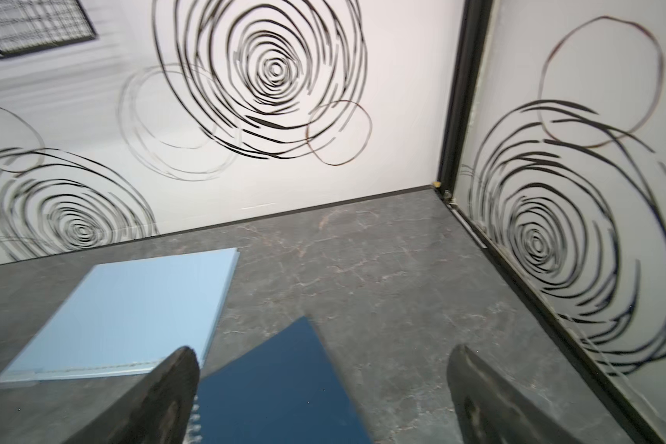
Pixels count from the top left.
Operator: do i go right to grab the notebook at pixel [140, 307]?
Robot: No
Operator: How far past the fingertips, in the pointing direction, is the notebook at pixel [140, 307] in cm? Write numbers in words.
Robot: Twenty-two centimetres
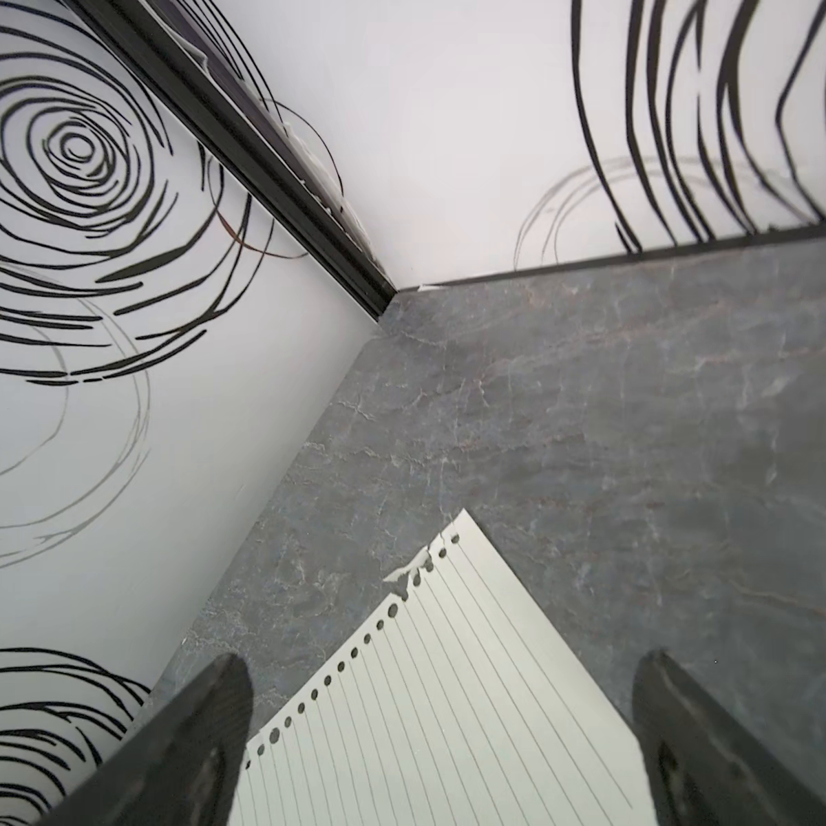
Operator: How far past the fingertips, in the pointing direction, is the notebook in cm? Write numbers in words.
Robot: Five centimetres
